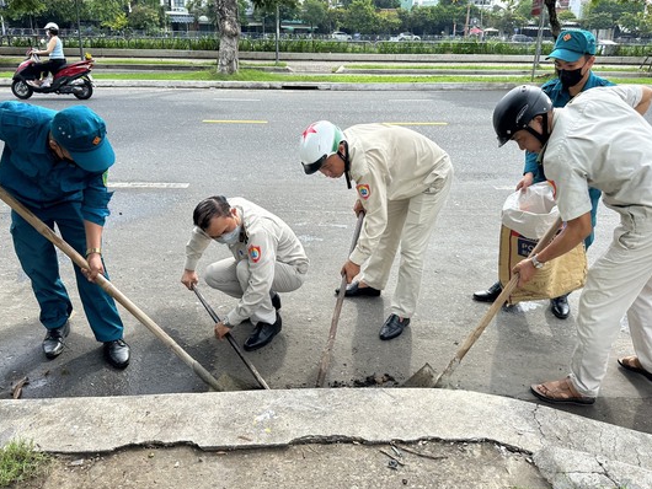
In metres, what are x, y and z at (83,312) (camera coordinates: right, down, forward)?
(-1.62, 0.45, 3.73)

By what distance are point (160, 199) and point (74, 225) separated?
2.71 metres

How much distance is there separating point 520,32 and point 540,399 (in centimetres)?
7522

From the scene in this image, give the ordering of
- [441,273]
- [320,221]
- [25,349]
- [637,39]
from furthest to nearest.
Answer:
[637,39], [320,221], [441,273], [25,349]

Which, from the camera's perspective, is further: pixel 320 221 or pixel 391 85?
pixel 391 85

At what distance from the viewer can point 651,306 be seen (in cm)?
289

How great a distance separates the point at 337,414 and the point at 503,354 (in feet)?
4.57

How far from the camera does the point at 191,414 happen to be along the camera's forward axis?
2.40 metres

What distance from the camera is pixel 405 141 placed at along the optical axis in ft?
11.0

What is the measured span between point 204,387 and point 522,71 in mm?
20708

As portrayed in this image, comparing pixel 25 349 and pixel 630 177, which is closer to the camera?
pixel 630 177

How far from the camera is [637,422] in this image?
2805 mm

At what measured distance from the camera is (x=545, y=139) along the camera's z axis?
99.2 inches

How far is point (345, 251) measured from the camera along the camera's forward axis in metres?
4.63

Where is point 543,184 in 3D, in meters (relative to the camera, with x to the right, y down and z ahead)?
(1.35, -0.37, 3.43)

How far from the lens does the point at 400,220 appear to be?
12.4 feet

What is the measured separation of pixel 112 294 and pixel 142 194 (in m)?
3.19

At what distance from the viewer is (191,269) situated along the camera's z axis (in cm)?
343

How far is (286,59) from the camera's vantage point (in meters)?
25.9

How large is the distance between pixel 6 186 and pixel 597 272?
3046 millimetres

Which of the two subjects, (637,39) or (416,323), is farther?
(637,39)

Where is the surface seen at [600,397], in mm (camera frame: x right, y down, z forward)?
(1477, 821, 2995)

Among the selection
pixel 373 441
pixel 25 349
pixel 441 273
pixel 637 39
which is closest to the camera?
pixel 373 441
